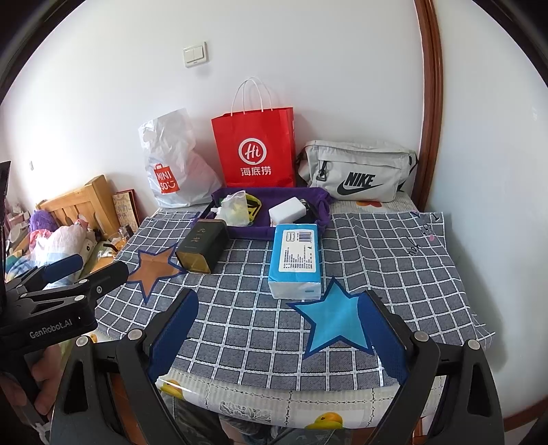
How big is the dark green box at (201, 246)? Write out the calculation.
Actual size: about 13.5 cm
Edge pixels: (188, 271), (216, 219)
Size in the image = sqrt((216 - 188)^2 + (271 - 219)^2) = 59 px
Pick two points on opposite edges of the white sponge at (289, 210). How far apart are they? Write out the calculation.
Actual size: about 8.8 cm
Edge pixels: (271, 220), (303, 204)
Size in the image = sqrt((303 - 271)^2 + (220 - 204)^2) = 36 px
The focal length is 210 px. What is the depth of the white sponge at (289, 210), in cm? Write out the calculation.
Distance = focal length * actual size / size in the image = 210 * 8.8 / 36 = 51.3 cm
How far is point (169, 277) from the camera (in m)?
0.435
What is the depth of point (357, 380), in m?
0.242
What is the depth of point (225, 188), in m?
0.679
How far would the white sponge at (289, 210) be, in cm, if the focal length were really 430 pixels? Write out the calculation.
Distance = focal length * actual size / size in the image = 430 * 8.8 / 36 = 105.1 cm
